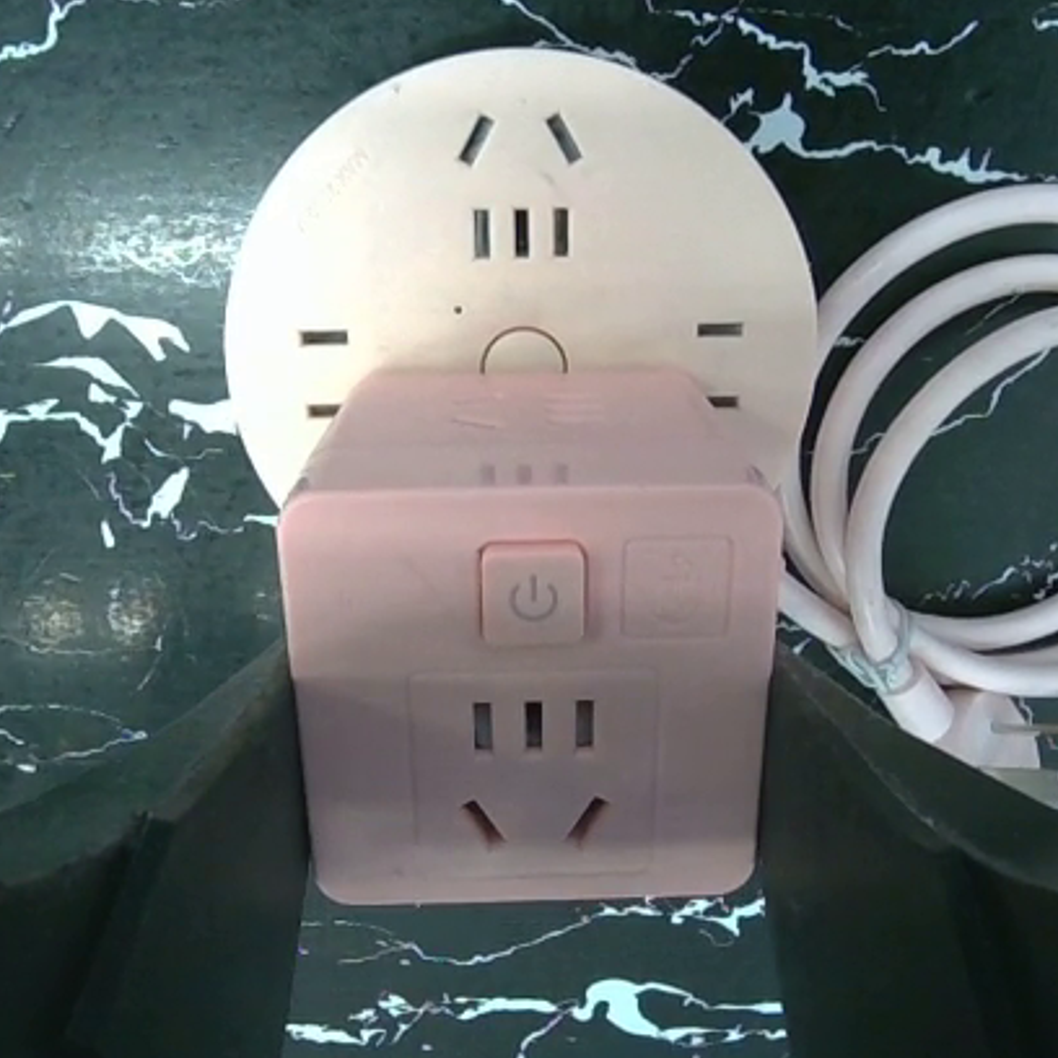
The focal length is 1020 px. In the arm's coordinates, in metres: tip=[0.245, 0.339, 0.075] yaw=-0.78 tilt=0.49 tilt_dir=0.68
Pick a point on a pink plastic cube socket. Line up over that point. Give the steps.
Pink plastic cube socket: at (532, 641)
Going straight down, the gripper lands at: (534, 654)
Offset right in the picture ~ -0.001 m
Offset up in the picture ~ 0.016 m
Picture right, in the arm's axes = (cos(yaw), sin(yaw)) = (cos(-0.78), sin(-0.78)) = (0.711, -0.703)
Picture up, in the arm's axes = (-sin(yaw), cos(yaw)) = (0.703, 0.711)
Move = offset right * picture right + offset up * picture up = -0.001 * (0.711, -0.703) + 0.016 * (0.703, 0.711) = (0.011, 0.012) m
Target = tip + move = (0.245, 0.339) + (0.011, 0.012) = (0.256, 0.351) m
Distance to move = sqrt(0.011**2 + 0.012**2) = 0.016 m
Lined up before moving (within 0.02 m)? 0.016 < 0.02, so yes
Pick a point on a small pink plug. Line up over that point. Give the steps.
Small pink plug: at (1025, 761)
Going straight down, the gripper lands at: (534, 654)
Offset right in the picture ~ 0.112 m
Offset up in the picture ~ -0.062 m
Picture right, in the arm's axes = (cos(yaw), sin(yaw)) = (cos(-0.78), sin(-0.78)) = (0.711, -0.703)
Picture up, in the arm's axes = (-sin(yaw), cos(yaw)) = (0.703, 0.711)
Move = offset right * picture right + offset up * picture up = 0.112 * (0.711, -0.703) + (-0.062) * (0.703, 0.711) = (0.036, -0.123) m
Target = tip + move = (0.245, 0.339) + (0.036, -0.123) = (0.281, 0.216) m
Distance to move = sqrt(0.036**2 + (-0.123)**2) = 0.128 m
Lined up before moving (within 0.02 m)? 0.128 >= 0.02, so no
